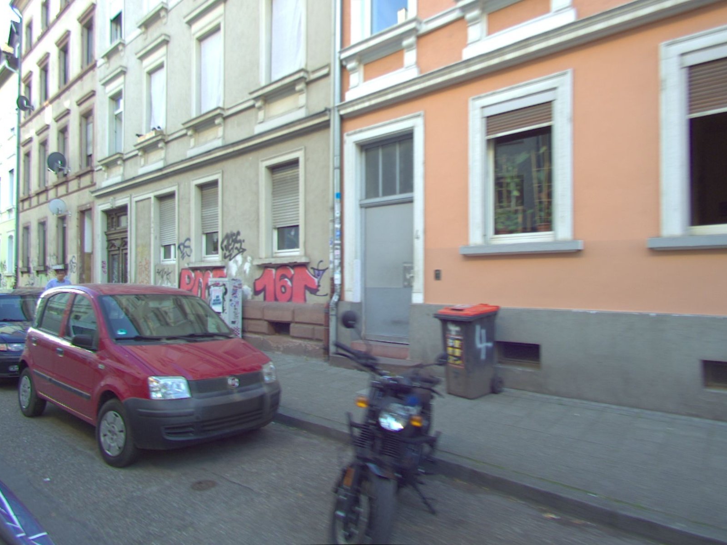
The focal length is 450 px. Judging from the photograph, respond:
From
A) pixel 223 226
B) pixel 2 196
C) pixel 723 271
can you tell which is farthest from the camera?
pixel 2 196

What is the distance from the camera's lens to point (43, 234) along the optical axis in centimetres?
1943

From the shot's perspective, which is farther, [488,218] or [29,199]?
[29,199]

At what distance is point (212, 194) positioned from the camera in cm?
1063

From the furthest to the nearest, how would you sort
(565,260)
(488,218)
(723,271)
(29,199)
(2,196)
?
(2,196) > (29,199) > (488,218) > (565,260) > (723,271)

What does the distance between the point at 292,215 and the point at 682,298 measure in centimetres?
642

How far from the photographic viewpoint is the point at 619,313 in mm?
4912

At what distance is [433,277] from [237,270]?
191 inches

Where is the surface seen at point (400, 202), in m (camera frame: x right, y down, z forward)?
(0.58, -1.08, 7.20)

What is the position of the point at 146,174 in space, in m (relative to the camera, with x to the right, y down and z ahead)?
(-5.84, -2.58, 12.17)

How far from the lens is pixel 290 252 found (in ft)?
29.3

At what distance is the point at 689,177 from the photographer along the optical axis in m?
4.63

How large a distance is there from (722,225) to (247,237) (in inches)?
306

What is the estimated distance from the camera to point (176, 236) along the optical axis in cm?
1149

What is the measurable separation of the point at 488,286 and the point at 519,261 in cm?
52

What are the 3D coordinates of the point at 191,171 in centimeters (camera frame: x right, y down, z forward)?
(-422, -239, 1107)

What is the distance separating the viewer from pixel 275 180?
9145 mm

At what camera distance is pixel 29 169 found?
69.5 ft

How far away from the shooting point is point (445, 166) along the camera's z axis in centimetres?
645

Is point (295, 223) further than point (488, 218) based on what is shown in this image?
Yes

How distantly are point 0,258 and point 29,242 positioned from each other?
191 inches

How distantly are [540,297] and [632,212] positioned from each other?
1.35m

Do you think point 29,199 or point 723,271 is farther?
point 29,199
